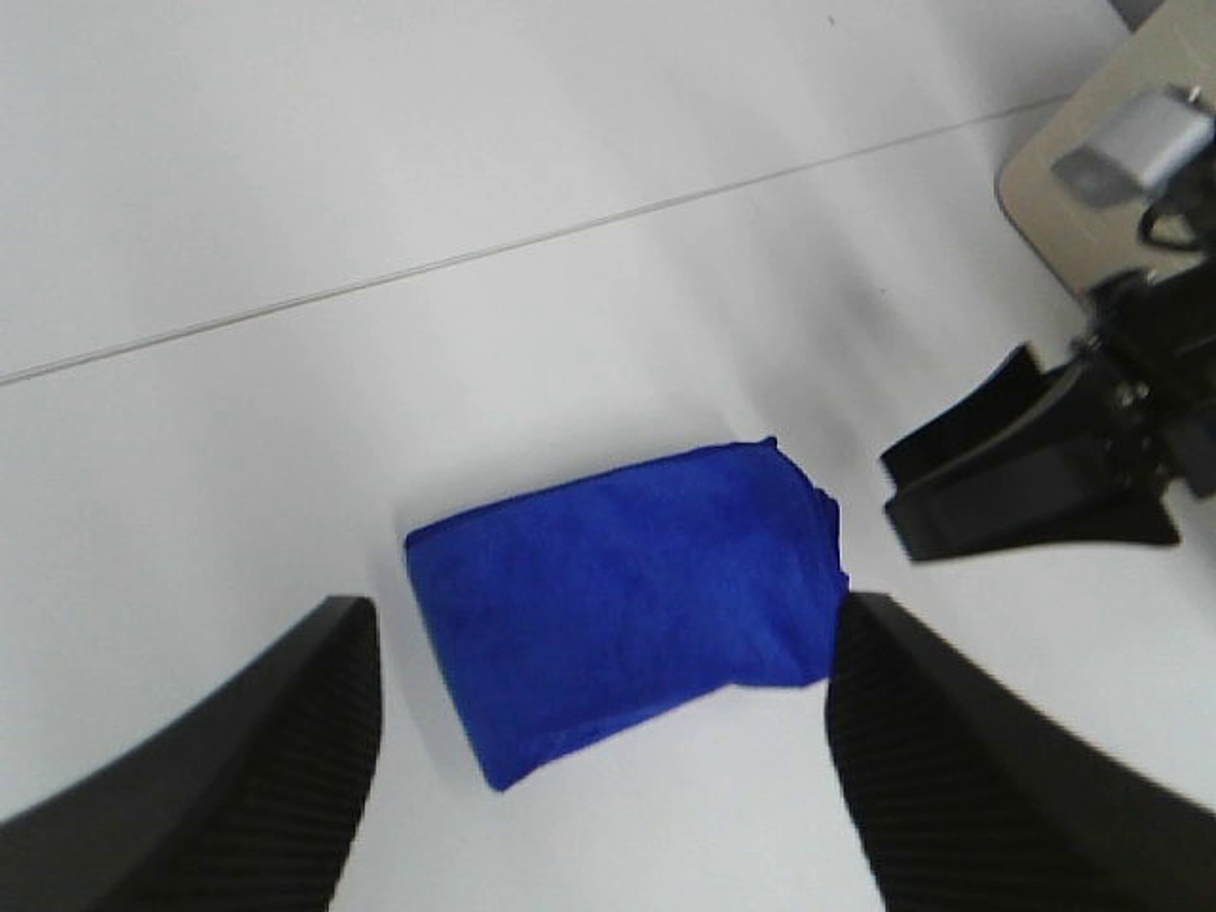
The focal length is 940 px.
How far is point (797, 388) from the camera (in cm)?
48.3
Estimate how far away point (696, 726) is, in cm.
40.2
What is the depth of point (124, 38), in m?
0.437
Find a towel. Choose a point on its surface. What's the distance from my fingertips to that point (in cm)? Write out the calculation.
Where the fingertips would meet: pixel (603, 661), depth ≈ 12.1 cm
Towel: pixel (618, 597), depth ≈ 37.4 cm
Forward = object depth - fingertip depth = 37.4 - 12.1 = 25.3 cm
Right of the fingertips ≈ 0.6 cm
Down from the fingertips ≈ 4.1 cm
Distance = √(forward² + right² + down²) = √(25.3² + 0.6² + 4.1²) = 25.6 cm
